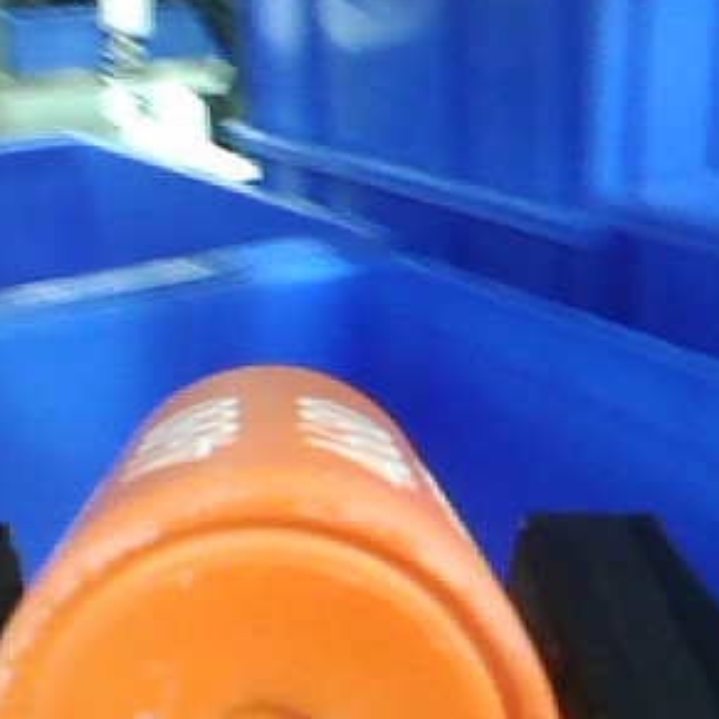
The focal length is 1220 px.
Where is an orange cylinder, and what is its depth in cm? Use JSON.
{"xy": [263, 685], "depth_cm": 9.2}
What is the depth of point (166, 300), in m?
0.553
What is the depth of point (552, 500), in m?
0.519
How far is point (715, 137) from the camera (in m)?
0.708
